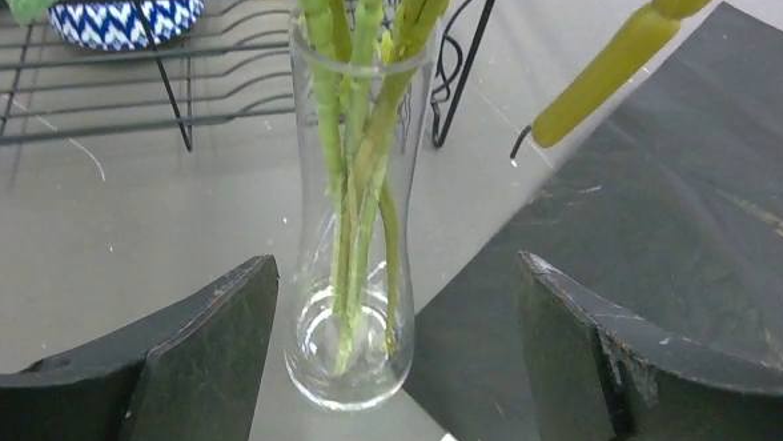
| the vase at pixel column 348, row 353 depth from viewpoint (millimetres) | 244 |
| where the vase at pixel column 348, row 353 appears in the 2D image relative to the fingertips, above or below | below |
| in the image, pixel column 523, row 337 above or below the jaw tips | below |
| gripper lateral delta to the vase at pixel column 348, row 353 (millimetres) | 20 to the left |
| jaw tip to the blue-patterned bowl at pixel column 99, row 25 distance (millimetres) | 339 |
